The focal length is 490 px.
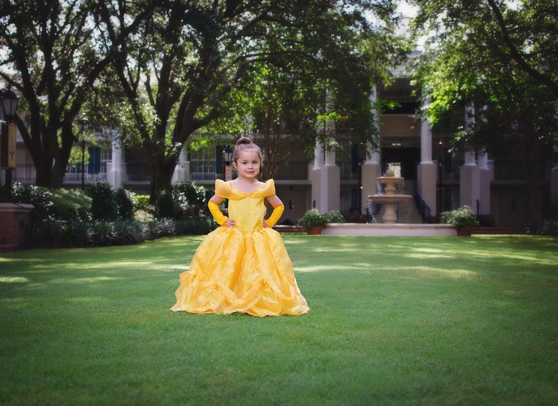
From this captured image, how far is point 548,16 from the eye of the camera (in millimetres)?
15875

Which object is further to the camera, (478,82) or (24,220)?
(478,82)

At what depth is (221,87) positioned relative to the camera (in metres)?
18.8

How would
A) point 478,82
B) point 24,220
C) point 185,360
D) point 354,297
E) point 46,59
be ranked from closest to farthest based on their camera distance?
point 185,360 < point 354,297 < point 24,220 < point 46,59 < point 478,82

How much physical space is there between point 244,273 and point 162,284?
223 centimetres

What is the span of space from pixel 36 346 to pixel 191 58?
64.7 feet

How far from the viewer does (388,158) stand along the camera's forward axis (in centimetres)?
3469

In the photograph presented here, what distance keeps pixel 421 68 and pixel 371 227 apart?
24.0ft

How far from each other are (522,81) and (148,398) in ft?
69.2

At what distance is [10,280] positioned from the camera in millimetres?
7070

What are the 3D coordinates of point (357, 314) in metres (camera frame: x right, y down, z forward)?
(0.74, 1.06, 4.65)

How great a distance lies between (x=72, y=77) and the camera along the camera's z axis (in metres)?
16.5

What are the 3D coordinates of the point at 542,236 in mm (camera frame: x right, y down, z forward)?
(10375, 1338, 19281)

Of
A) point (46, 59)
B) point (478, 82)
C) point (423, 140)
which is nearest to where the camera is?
point (46, 59)

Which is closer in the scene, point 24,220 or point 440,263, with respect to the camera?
point 440,263

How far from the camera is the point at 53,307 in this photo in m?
5.00

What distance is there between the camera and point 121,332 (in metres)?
3.88

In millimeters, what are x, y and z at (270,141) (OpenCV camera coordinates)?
(-441, -3152, 24938)

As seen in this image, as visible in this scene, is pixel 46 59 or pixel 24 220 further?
pixel 46 59

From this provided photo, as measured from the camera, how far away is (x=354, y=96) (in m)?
18.1

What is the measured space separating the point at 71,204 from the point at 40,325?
12235 millimetres

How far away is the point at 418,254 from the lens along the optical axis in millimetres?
10984

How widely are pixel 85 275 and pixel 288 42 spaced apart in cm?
1301
